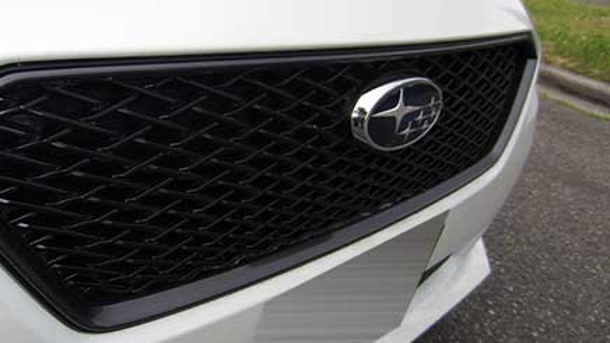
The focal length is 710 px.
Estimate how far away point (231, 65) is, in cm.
59.9
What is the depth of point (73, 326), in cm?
57.4
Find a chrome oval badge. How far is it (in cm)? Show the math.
Position in the image: (396, 114)
Opposite edges: (353, 132), (441, 94)
Size in the image = √((441 - 353)² + (132 - 94)²) = 96 px
Real size ≈ 9.7 cm
Depth = focal length × real size / size in the image = 710 × 9.7 / 96 = 71.7 cm
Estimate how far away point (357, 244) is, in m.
0.745
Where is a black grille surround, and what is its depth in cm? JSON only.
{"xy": [200, 164], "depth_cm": 61.7}
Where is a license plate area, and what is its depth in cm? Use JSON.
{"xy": [335, 315], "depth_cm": 73.4}
